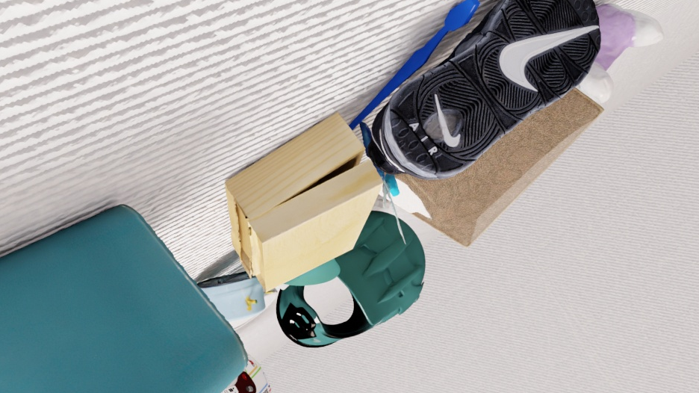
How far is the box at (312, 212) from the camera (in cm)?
70.6
